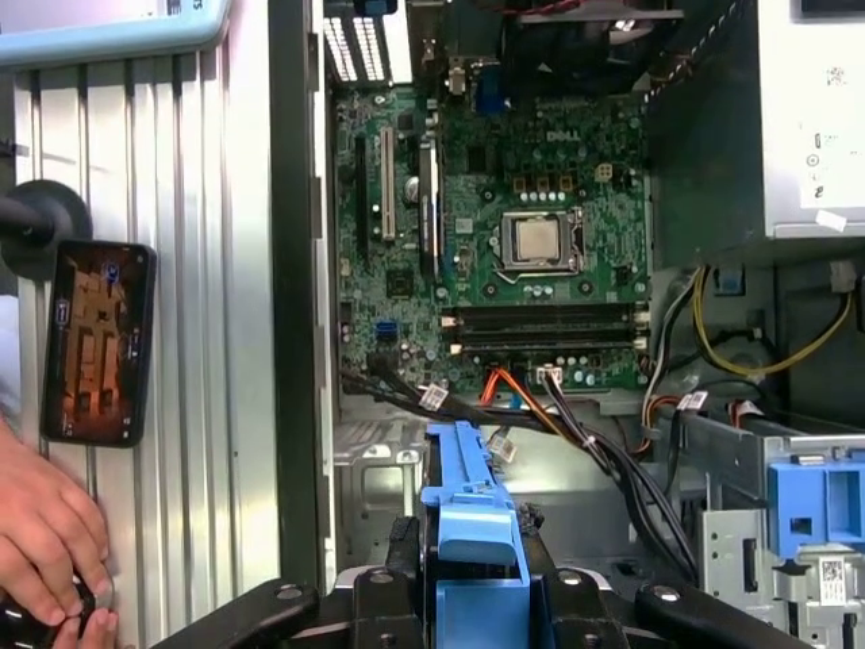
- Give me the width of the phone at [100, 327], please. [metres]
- About 0.083 m.
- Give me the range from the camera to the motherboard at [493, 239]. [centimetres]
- Looks like 41.9 cm.
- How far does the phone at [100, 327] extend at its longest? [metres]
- Roughly 0.163 m.
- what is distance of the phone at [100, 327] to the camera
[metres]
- I'd say 0.429 m.
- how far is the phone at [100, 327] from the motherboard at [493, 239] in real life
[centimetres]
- Looks like 32.4 cm.
